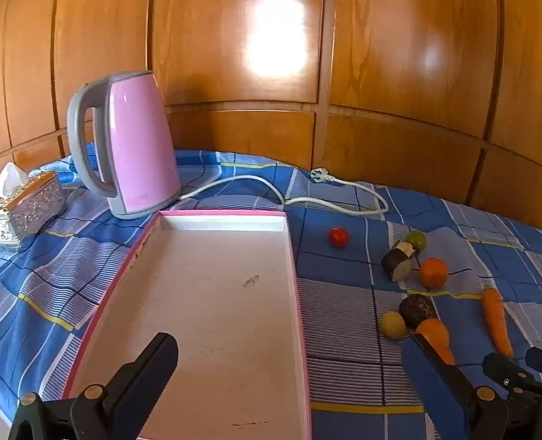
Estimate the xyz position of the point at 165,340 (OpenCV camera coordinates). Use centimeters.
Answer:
(-4.2, 4.5, 9.1)

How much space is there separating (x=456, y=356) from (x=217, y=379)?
0.761 feet

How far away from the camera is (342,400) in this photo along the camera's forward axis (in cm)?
17.1

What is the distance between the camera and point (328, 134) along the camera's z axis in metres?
0.533

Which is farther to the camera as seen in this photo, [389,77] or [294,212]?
[389,77]

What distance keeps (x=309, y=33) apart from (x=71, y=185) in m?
0.672

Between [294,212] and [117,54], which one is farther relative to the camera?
[117,54]

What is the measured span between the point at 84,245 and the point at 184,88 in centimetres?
38.5

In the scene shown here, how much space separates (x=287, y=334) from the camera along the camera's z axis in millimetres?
230

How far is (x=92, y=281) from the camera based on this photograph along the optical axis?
0.283 m

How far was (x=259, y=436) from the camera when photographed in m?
0.144

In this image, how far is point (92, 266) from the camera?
12.18 inches

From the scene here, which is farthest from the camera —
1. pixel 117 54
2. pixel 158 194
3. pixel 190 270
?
pixel 117 54

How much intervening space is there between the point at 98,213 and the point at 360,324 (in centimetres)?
48.8

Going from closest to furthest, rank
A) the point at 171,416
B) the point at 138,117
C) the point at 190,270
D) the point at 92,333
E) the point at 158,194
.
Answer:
the point at 171,416 → the point at 92,333 → the point at 190,270 → the point at 138,117 → the point at 158,194

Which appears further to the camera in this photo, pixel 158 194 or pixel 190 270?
pixel 158 194

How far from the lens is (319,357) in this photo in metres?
0.210

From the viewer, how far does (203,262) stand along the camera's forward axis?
31.7cm

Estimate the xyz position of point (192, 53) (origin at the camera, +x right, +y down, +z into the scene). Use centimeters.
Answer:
(-17.3, -36.4, 48.4)

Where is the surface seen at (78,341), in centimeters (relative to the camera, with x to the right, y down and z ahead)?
(-19.9, 11.3, 20.0)

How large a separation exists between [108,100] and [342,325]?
0.432 m

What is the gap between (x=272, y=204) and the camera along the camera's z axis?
16.24 inches

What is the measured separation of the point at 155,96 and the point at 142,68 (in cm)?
24.0
